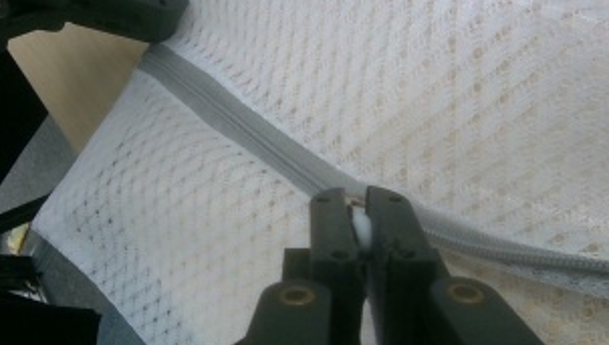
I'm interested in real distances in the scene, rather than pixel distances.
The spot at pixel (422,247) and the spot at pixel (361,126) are 0.08m apart.
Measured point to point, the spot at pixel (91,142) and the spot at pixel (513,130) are 0.17m apart.
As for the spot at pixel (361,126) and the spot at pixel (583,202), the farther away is the spot at pixel (361,126).
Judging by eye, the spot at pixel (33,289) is 1.26m from the camera.
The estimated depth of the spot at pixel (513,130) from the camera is 0.12m.
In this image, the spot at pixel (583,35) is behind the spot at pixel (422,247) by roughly 0.04m.
